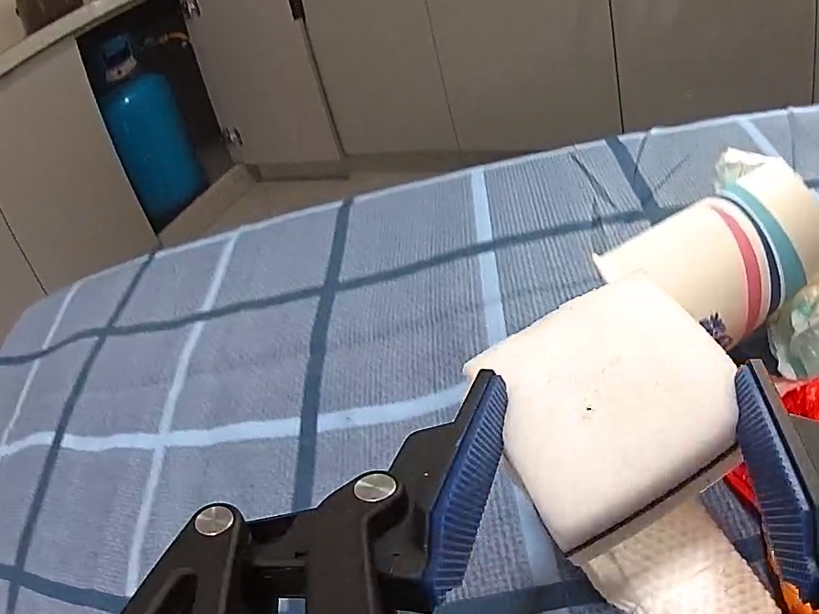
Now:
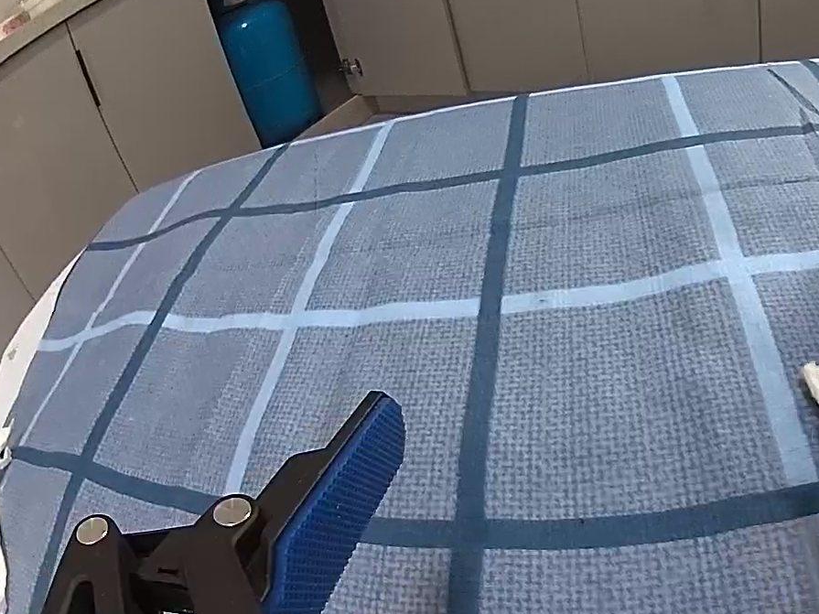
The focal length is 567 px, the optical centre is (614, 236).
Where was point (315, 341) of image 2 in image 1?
[178, 460]
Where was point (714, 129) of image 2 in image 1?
[507, 231]
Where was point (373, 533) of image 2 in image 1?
out of view
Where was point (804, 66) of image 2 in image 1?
[609, 147]
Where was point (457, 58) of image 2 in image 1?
[330, 122]
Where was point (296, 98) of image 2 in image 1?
[180, 171]
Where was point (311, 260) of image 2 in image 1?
[172, 381]
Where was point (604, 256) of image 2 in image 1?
[398, 374]
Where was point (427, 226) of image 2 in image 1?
[261, 347]
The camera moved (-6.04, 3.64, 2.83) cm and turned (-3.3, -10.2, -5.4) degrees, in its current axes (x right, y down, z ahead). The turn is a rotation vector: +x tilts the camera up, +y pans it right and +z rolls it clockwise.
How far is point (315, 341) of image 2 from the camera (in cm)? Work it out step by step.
Same point in image 1: (178, 460)
Lens distortion: too large to triangulate
Estimated depth ≈ 23.1 cm
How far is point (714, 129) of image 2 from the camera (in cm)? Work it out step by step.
Same point in image 1: (507, 231)
Lens distortion: small
With the camera's turn undone = (507, 231) rotated by (3.3, 10.2, 5.4) degrees = (611, 193)
Disparity in x = 611 - 714 = -103 px
Pixels from centre = 611 - 614 = -3 px
Depth = (focal length · move right - pixels from centre · move ahead) / disparity = (567 · (-6.04) - (-3) · 2.83) / (-103) = (-3424.68 - (-8.49)) / (-103) = -3416.19 / (-103) = 33.2 cm
